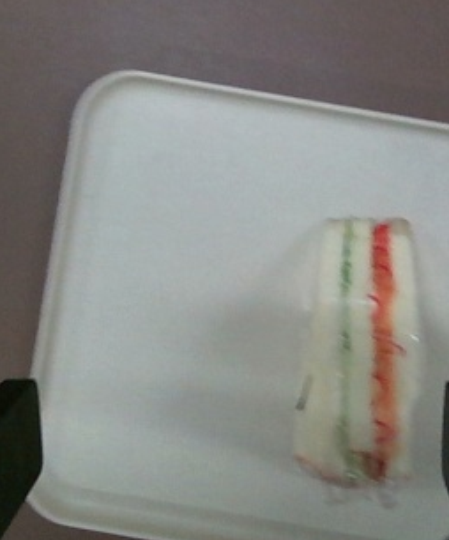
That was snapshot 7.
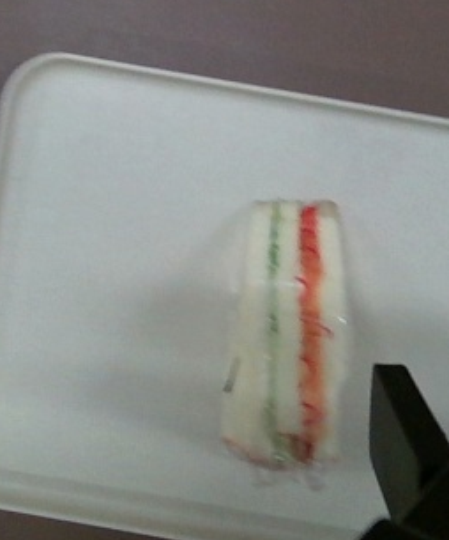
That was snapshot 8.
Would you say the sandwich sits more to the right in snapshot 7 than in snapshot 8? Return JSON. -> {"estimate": "yes"}
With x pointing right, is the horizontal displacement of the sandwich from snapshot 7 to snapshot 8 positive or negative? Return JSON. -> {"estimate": "negative"}
